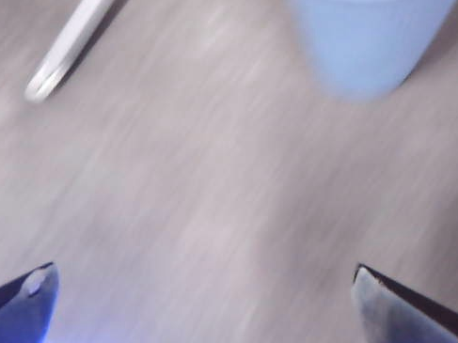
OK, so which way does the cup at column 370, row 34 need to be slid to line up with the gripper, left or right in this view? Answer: Left.
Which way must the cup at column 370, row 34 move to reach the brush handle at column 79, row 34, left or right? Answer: Left.
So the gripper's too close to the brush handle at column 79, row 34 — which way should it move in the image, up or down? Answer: Down.
